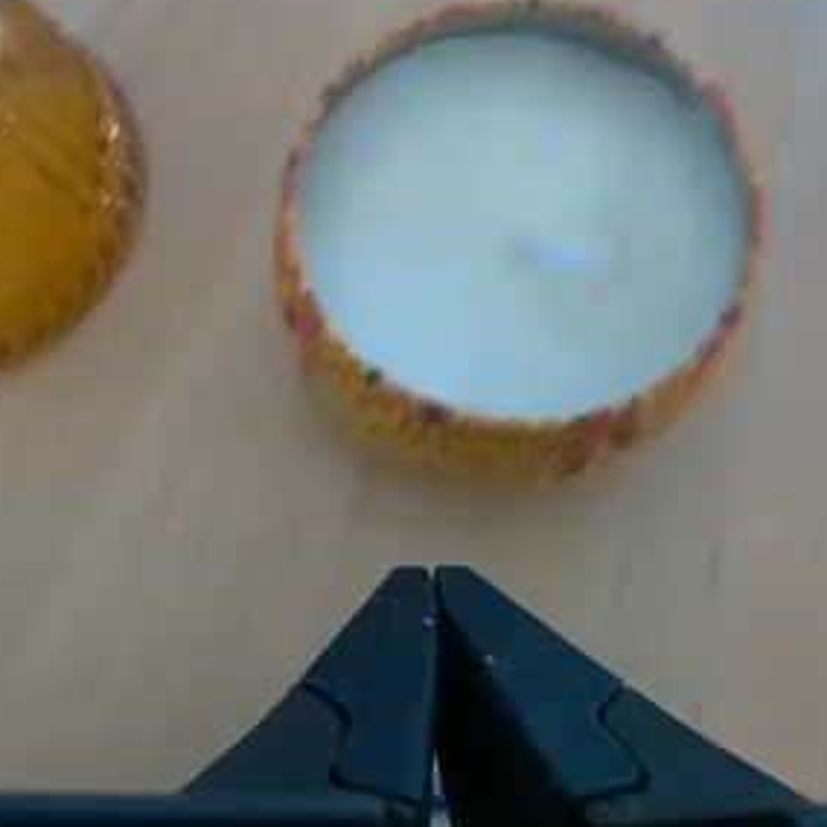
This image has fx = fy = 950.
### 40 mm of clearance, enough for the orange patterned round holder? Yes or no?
no

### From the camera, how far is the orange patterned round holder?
118 mm

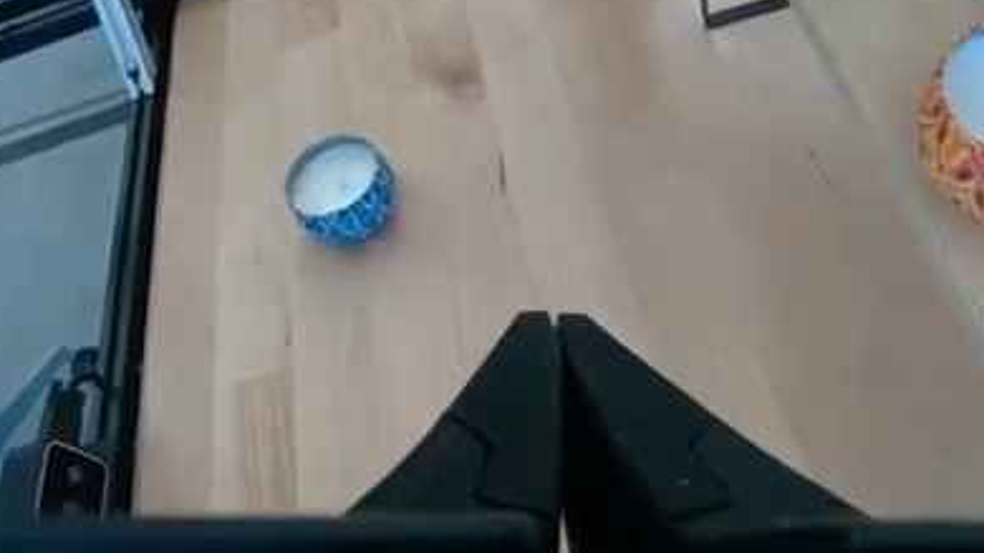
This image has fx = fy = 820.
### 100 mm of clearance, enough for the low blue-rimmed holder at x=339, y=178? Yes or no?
yes

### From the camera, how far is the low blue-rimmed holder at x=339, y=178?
473 mm

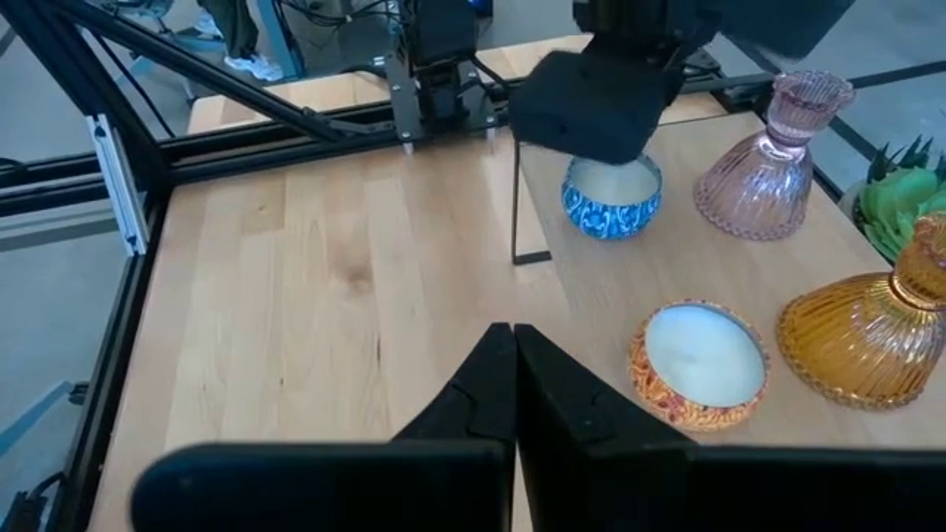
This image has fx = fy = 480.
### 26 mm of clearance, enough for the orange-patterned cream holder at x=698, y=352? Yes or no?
no

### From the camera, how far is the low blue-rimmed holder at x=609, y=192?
288 mm

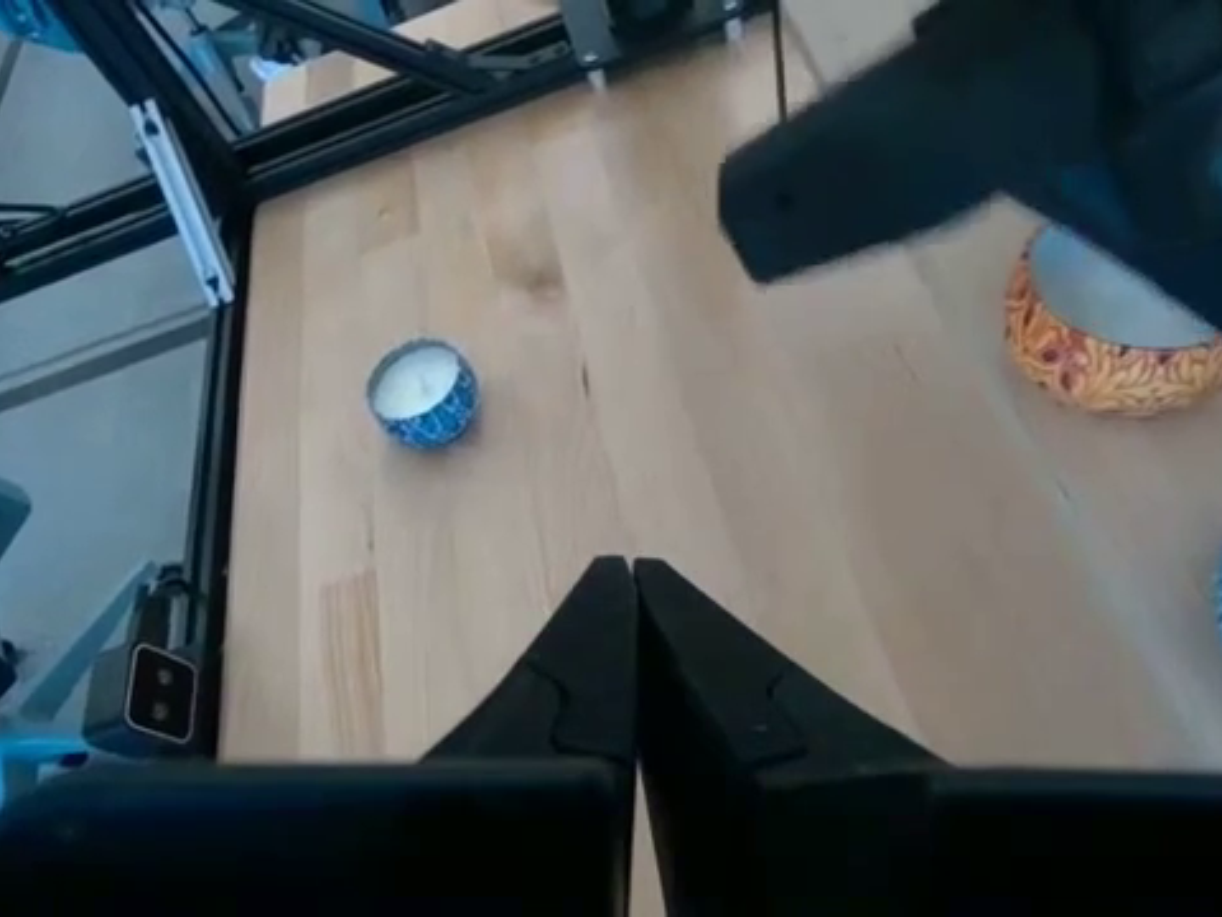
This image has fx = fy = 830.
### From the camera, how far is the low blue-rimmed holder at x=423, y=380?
474 mm

